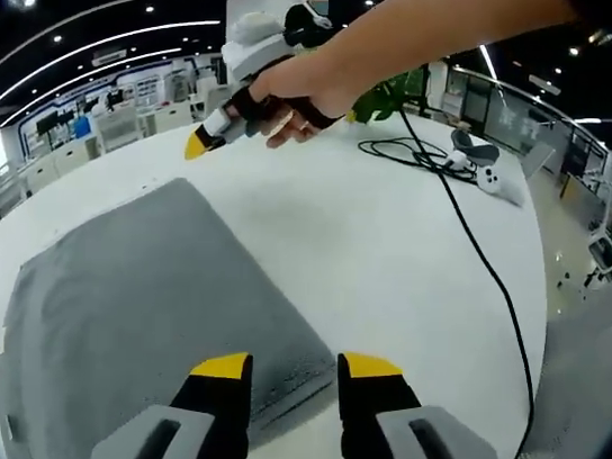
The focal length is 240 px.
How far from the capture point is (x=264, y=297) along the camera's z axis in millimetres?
183

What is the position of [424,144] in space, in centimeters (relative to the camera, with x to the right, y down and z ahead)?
(37.1, -27.3, 65.3)

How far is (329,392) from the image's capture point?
12.3 centimetres

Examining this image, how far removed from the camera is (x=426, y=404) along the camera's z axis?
4.35 inches

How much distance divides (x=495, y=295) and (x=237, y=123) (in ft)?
1.119

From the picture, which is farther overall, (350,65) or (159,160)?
(159,160)

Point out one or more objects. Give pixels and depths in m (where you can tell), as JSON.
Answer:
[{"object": "white table", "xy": [379, 255], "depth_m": 0.231}, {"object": "black cable", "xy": [480, 255]}, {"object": "grey towel", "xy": [144, 299], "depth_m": 0.170}]

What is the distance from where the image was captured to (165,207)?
11.72 inches

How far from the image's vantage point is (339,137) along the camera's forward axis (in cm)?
62.0

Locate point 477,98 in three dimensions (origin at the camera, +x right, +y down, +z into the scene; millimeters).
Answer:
(4206, -3348, 4085)

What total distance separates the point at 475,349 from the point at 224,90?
2.897 metres

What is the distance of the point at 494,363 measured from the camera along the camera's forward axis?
0.126 m

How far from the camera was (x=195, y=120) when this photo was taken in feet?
7.365

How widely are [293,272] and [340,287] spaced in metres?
0.044

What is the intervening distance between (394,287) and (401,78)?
22.69 inches

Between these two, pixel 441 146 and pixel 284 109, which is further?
pixel 441 146

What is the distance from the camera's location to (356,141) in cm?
60.2

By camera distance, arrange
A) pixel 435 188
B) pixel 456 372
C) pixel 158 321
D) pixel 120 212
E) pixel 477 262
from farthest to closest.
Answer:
pixel 435 188 → pixel 120 212 → pixel 477 262 → pixel 158 321 → pixel 456 372
